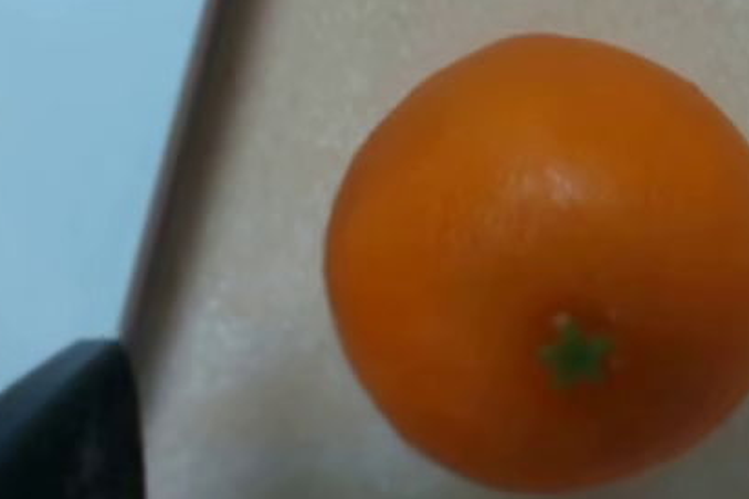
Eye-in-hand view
* **viewer distance to the fruit at (x=558, y=253):** 14.5cm
* **offset from gripper axis to the fruit at (x=558, y=253):** right by 0.2cm; up by 0.3cm
